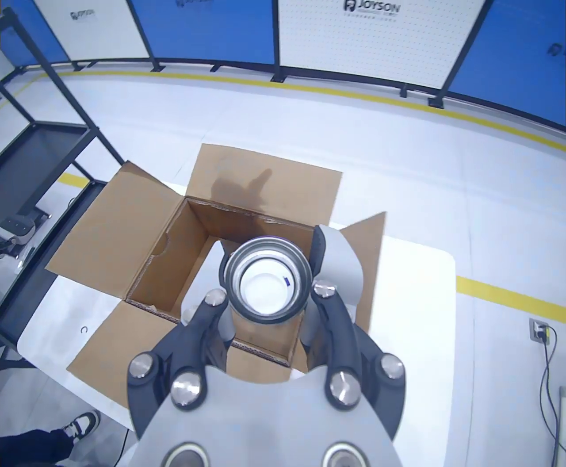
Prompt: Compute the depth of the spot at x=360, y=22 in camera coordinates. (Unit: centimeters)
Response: 156 cm

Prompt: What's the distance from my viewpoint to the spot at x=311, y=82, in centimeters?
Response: 206 cm

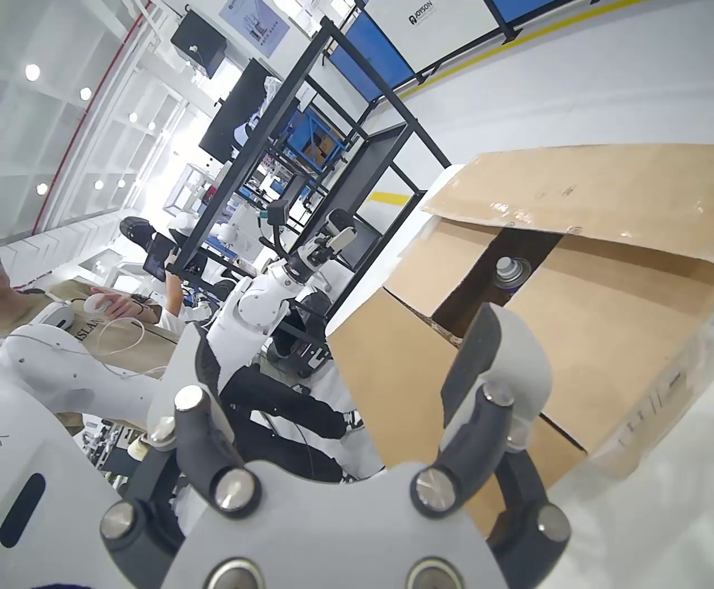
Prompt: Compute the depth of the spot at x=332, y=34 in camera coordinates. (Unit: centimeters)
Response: 61 cm

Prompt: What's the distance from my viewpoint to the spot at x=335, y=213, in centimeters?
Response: 53 cm

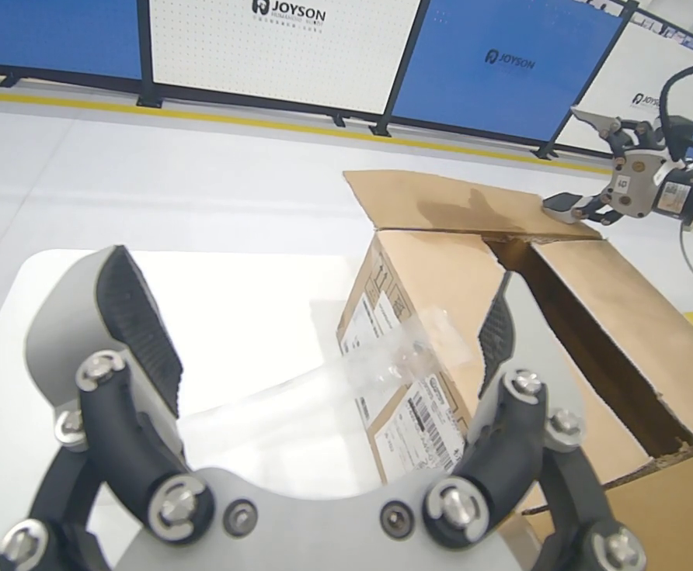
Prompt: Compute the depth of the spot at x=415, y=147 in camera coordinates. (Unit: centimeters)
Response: 258 cm

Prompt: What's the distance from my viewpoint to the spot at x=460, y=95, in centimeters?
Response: 254 cm

